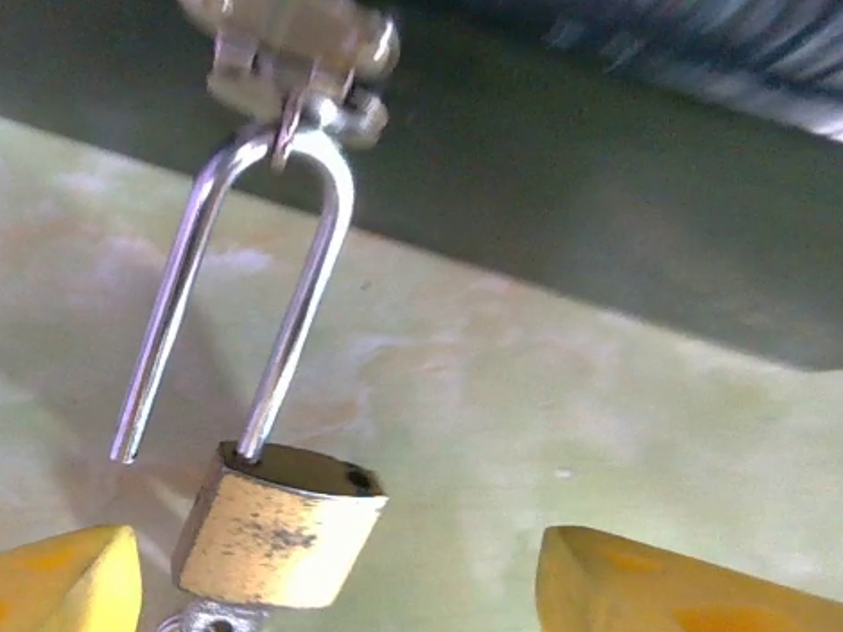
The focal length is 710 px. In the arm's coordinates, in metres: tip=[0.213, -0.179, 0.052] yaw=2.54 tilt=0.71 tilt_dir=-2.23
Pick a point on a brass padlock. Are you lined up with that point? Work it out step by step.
Brass padlock: at (280, 535)
Spot straight below the gripper: (330, 504)
Error right in the image: about -0.007 m
Error up in the image: about -0.005 m
Image right, in the arm's axes = (cos(yaw), sin(yaw)) = (cos(2.54), sin(2.54)) = (-0.824, 0.566)
Image up, in the arm's axes = (-sin(yaw), cos(yaw)) = (-0.566, -0.824)
Move = error right * image right + error up * image up = -0.007 * (-0.824, 0.566) + (-0.005) * (-0.566, -0.824) = (0.009, 0.000) m
New position = tip + move = (0.213, -0.179) + (0.009, 0.000) = (0.222, -0.179) m
Distance to move = sqrt(0.009^2 + 0.000^2) = 0.009 m
Lined up (within 0.02 m)? 0.009 < 0.02, so yes
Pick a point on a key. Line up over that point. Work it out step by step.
Key: at (210, 622)
Spot straight below the gripper: (330, 504)
Error right in the image: about -0.020 m
Error up in the image: about -0.022 m
Image right, in the arm's axes = (cos(yaw), sin(yaw)) = (cos(2.54), sin(2.54)) = (-0.824, 0.566)
Image up, in the arm's axes = (-sin(yaw), cos(yaw)) = (-0.566, -0.824)
Move = error right * image right + error up * image up = -0.020 * (-0.824, 0.566) + (-0.022) * (-0.566, -0.824) = (0.029, 0.007) m
New position = tip + move = (0.213, -0.179) + (0.029, 0.007) = (0.242, -0.172) m
Distance to move = sqrt(0.029^2 + 0.007^2) = 0.030 m
Lined up to begin with (within 0.02 m)? 0.030 >= 0.02, so no
